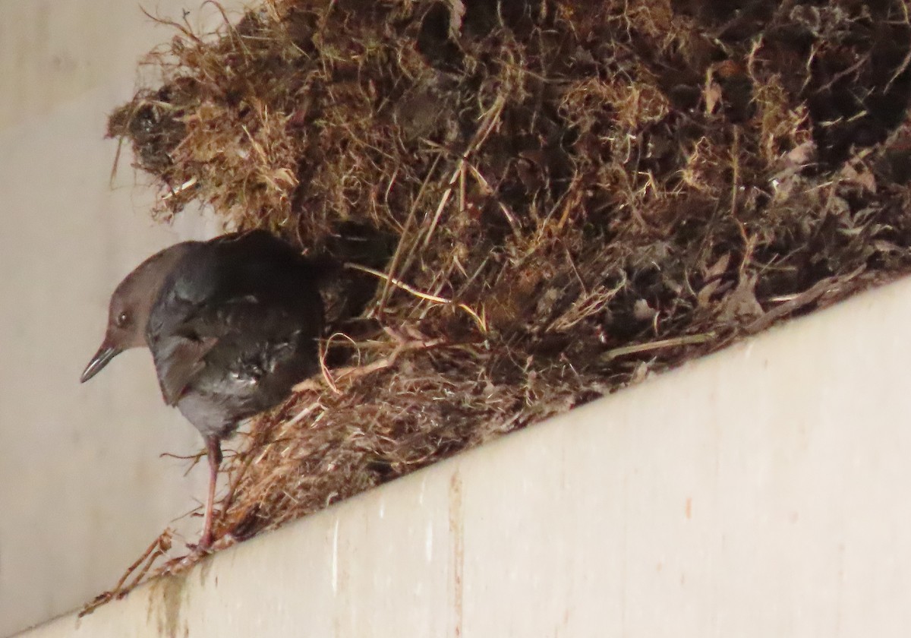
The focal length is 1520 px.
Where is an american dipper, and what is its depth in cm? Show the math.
Location: (219, 332)
Endpoints: (200, 547), (255, 231)
Size in pixels = √((255 − 200)² + (547 − 231)²) = 321 px
True size ≈ 12.0 cm
Distance = focal length × true size ÷ size in pixels = 1520 × 12.0 ÷ 321 = 56.8 cm
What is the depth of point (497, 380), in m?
0.495
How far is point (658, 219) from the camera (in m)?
0.485
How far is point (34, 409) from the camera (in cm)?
74.1
